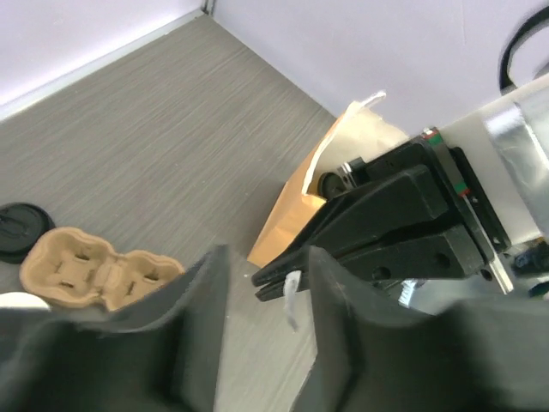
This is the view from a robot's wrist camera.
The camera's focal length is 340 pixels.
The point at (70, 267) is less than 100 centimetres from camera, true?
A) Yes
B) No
A)
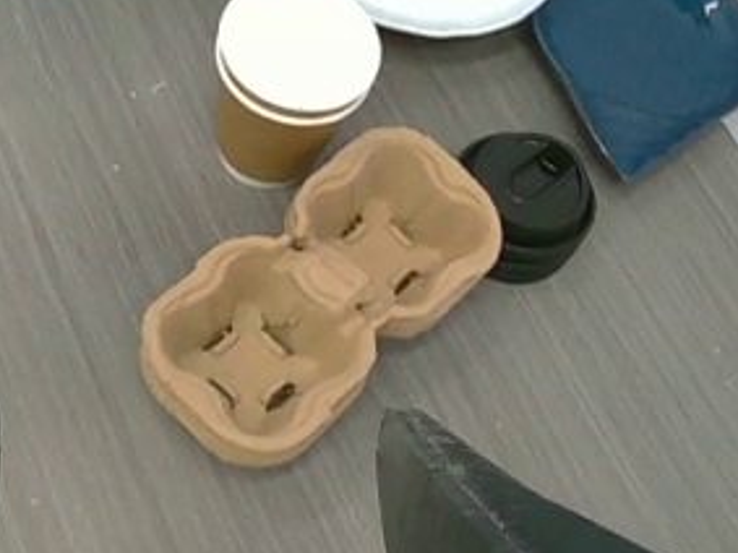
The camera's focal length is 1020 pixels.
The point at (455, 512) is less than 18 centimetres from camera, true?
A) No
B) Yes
B)
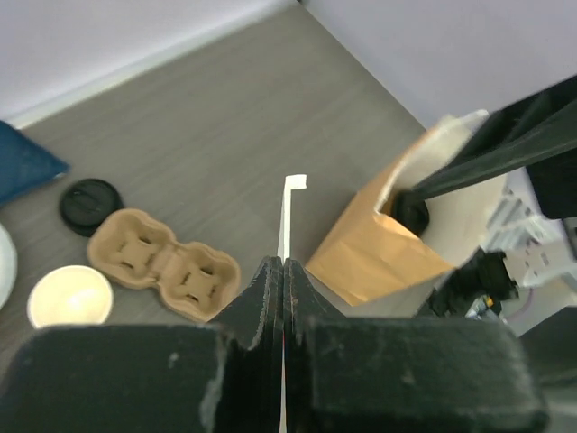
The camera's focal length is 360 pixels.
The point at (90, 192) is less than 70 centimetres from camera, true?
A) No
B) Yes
B)
